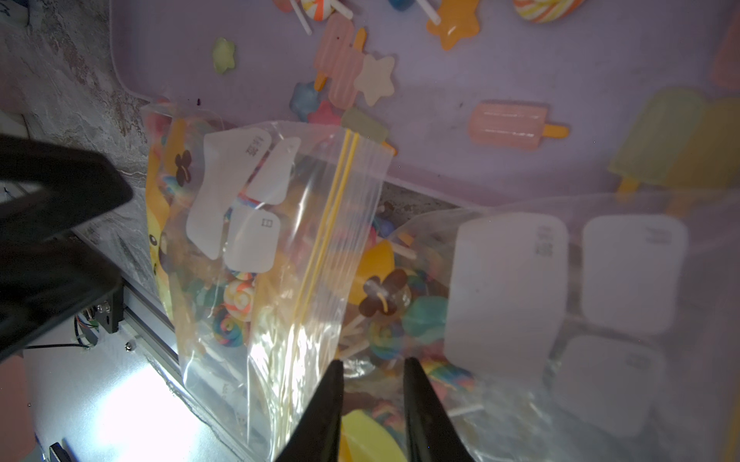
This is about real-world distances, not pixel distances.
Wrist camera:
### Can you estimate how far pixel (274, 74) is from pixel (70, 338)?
0.505 m

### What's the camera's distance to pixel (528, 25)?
0.100 m

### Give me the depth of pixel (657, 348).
0.065 m

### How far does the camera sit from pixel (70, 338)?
0.383 m

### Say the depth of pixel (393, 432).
0.117 m

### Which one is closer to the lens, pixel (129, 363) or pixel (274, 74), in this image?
Pixel (274, 74)

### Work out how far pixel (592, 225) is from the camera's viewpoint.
0.071 m

